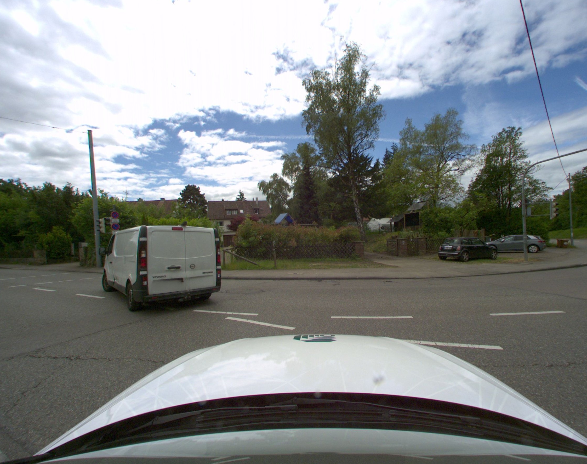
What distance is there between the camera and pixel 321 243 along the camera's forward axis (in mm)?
16213

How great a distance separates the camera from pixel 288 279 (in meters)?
10.3

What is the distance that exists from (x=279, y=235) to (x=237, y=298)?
8.44m

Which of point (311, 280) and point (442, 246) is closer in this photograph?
point (311, 280)

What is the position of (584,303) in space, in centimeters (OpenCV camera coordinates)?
(638, 153, 507)

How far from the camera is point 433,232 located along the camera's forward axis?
20.9 metres

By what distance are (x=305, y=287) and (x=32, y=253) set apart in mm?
26041

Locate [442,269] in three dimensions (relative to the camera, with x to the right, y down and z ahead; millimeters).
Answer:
(6819, 1685, 11078)

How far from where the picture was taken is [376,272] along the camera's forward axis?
1061 centimetres

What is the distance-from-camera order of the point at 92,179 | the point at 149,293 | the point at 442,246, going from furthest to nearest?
the point at 92,179, the point at 442,246, the point at 149,293

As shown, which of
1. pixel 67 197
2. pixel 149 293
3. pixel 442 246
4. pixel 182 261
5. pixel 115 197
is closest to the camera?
pixel 149 293

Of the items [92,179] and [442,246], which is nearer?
[442,246]

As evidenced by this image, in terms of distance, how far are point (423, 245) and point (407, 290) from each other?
11488mm

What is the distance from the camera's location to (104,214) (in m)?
17.8

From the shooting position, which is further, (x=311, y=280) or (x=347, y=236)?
(x=347, y=236)

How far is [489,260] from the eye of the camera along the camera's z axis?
13.5 m

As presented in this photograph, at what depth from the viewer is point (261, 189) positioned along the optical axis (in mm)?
42119

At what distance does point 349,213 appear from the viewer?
2356 cm

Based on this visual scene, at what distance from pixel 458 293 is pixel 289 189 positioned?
36.5 meters

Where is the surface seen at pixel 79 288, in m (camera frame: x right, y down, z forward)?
(-7.76, 2.05, 9.81)

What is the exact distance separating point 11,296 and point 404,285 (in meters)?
12.7

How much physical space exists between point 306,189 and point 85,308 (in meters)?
33.7

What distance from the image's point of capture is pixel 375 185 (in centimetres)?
2625
